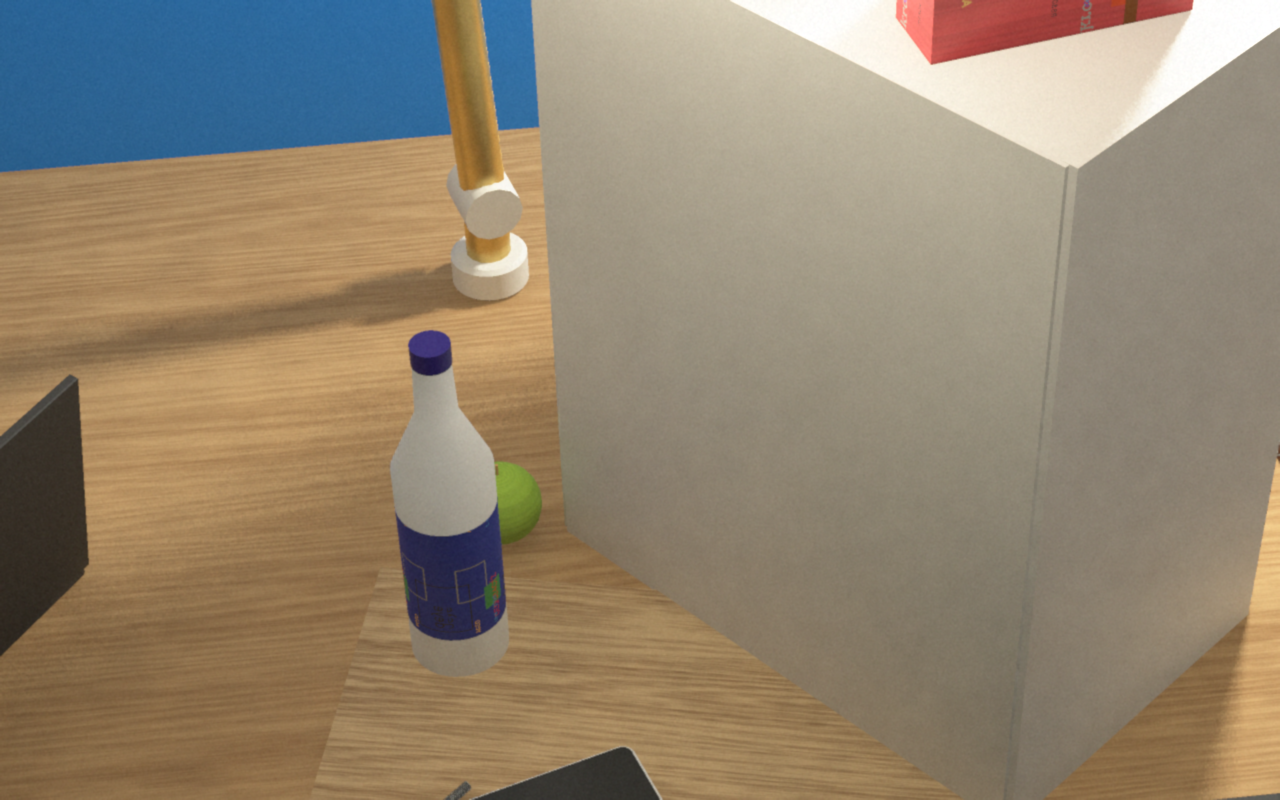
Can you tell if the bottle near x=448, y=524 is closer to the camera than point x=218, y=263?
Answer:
yep
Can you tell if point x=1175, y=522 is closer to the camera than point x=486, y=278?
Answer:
yep
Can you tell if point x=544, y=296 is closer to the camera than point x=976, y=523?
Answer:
nope
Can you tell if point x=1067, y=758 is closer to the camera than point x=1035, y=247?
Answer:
nope
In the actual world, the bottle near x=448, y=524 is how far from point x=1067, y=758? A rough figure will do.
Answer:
approximately 0.5 metres
